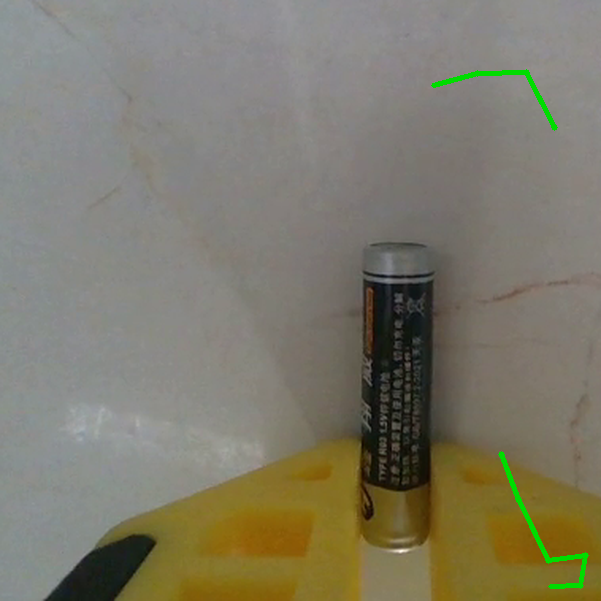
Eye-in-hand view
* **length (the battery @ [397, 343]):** 42 mm
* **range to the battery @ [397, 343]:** 82 mm
